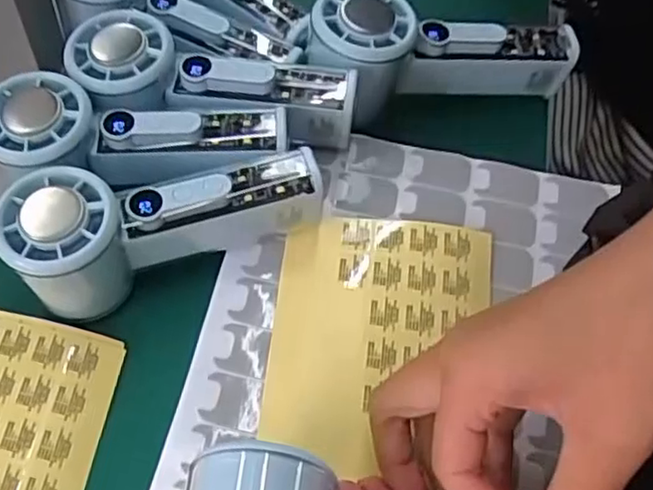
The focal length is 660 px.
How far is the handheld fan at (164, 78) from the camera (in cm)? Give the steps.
Edge pixels: (64, 50), (353, 102)
Real size: about 15.7 cm
Apparent size = sqrt((353 - 64)^2 + (102 - 50)^2) = 294 px
Distance from the camera = focal length * real size / apparent size = 660 * 15.7 / 294 = 35.2 cm
